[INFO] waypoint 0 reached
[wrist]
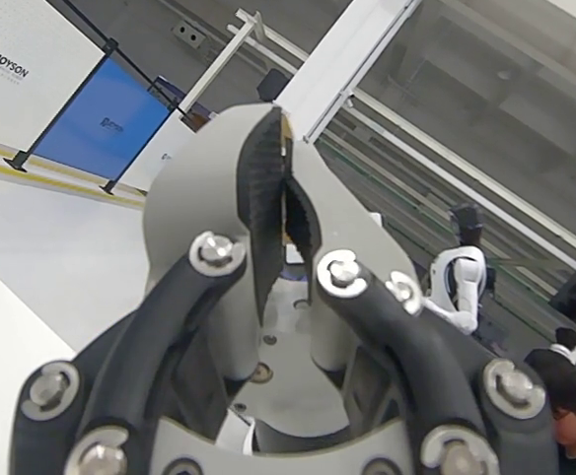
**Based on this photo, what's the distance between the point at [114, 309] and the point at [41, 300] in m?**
Close to 0.48 m.

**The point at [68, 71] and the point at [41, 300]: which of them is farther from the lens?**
The farther one is the point at [68, 71].

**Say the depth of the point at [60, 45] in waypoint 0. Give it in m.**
The camera is 2.93 m from the point at [60, 45] in waypoint 0.

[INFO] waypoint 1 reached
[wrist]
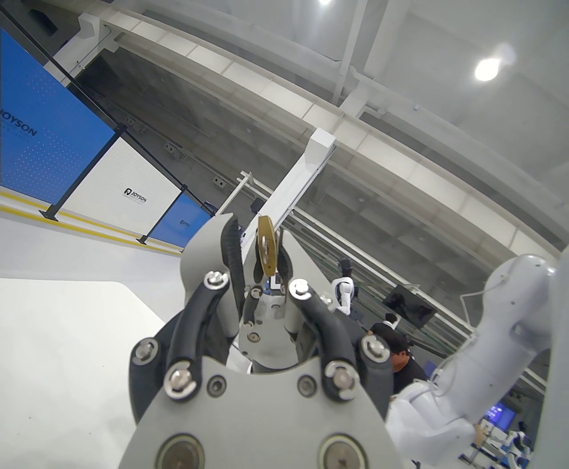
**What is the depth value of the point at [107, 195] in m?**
About 2.38 m from the camera.

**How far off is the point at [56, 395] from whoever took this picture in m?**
0.25 m or so.

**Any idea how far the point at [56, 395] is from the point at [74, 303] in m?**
About 0.22 m apart.

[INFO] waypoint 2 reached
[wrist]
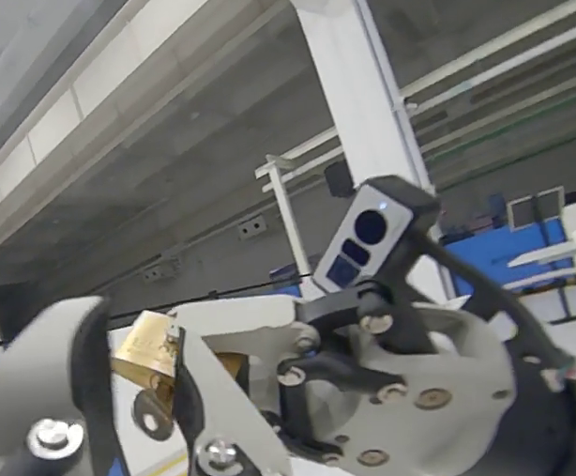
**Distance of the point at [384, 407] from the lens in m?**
Close to 0.17 m.

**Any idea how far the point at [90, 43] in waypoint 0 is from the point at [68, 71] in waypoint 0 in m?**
Around 0.25 m.

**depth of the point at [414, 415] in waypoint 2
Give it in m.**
Somewhere near 0.17 m.

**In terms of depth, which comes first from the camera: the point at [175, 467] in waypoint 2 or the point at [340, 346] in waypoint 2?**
The point at [340, 346] in waypoint 2 is nearer the lens.

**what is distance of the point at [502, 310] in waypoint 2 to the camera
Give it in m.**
Roughly 0.22 m from the viewpoint.

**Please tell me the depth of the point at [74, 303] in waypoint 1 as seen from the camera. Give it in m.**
Close to 0.42 m.

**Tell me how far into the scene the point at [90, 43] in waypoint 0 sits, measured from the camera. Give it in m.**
I'd say 3.14 m.

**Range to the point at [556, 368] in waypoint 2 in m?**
0.19 m, roughly.

